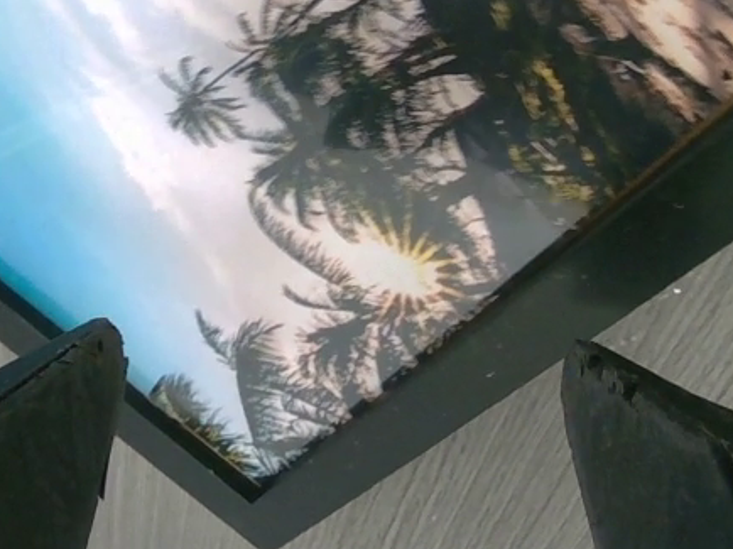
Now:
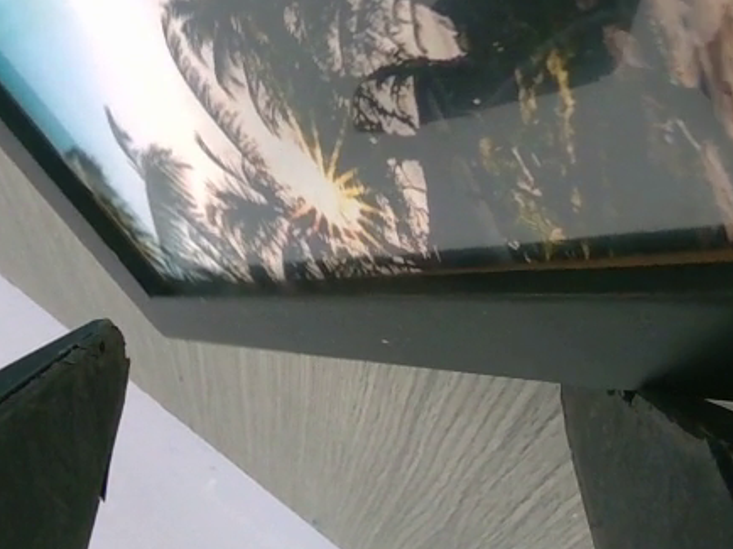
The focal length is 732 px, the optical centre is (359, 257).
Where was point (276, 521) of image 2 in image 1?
out of view
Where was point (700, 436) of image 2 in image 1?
on the gripper
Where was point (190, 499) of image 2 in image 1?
out of view
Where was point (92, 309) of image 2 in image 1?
out of view
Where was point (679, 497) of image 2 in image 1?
on the gripper
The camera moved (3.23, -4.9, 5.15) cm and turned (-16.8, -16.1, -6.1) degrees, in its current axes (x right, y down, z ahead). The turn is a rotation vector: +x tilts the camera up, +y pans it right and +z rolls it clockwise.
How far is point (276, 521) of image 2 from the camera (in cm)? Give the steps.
In image 1: out of view, so can't triangulate
Estimated depth ~ 47.9 cm
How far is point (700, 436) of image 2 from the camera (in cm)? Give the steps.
In image 1: it moves with the camera, so can't triangulate
Estimated depth ~ 9.1 cm
